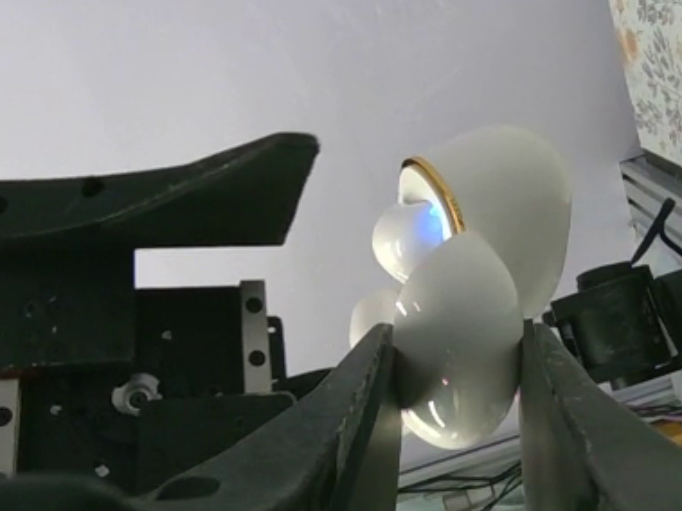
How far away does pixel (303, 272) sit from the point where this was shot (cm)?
89.7 cm
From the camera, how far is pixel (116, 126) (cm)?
85.6 cm
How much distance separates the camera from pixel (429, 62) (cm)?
82.1 cm
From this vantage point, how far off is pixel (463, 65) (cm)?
82.0 cm
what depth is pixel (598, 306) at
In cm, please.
53.6 cm
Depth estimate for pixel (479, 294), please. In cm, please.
12.2 cm
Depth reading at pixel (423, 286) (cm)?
12.3 cm
